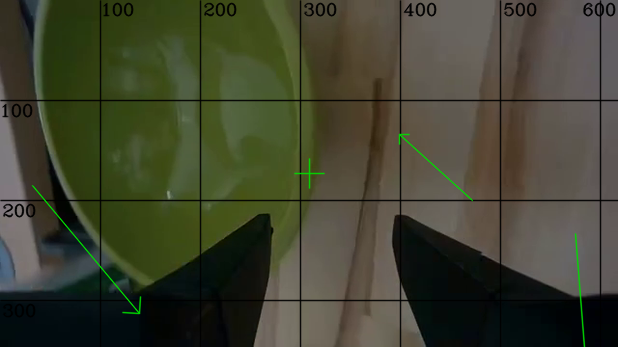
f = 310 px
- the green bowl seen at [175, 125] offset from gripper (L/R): left by 10.4 cm
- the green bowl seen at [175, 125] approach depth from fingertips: 11.7 cm
